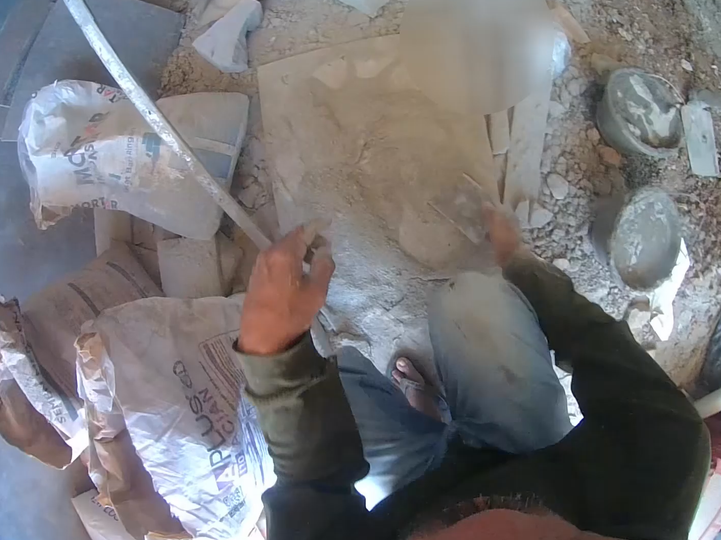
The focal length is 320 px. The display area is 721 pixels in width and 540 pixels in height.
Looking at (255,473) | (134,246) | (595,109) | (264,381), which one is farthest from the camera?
(134,246)

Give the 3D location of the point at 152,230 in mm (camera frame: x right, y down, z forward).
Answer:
(-578, -101, 726)

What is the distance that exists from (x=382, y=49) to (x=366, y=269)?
0.527m

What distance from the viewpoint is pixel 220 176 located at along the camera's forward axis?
59.4 cm

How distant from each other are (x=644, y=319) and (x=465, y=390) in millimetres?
654

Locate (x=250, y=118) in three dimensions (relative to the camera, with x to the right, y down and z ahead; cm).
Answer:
(-28.4, -37.6, 69.3)

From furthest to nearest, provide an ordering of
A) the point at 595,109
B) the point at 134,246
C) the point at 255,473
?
1. the point at 134,246
2. the point at 595,109
3. the point at 255,473

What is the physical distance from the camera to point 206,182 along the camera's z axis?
21.60 inches

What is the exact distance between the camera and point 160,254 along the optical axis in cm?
67.0

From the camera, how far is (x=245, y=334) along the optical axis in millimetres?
250

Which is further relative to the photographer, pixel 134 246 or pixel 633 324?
pixel 134 246

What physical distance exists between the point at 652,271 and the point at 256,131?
100.5cm

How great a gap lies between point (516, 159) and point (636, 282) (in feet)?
1.326

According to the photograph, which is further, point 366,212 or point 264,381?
point 366,212

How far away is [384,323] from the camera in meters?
0.734

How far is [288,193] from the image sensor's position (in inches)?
27.43

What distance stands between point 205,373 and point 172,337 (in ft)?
0.202

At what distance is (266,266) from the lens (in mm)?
264

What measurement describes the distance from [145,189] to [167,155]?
10.1cm

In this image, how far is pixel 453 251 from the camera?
0.662 m

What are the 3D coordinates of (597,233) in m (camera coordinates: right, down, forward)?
(0.571, -0.083, 0.598)

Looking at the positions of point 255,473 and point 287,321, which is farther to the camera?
point 255,473

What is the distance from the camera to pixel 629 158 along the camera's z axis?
564 mm
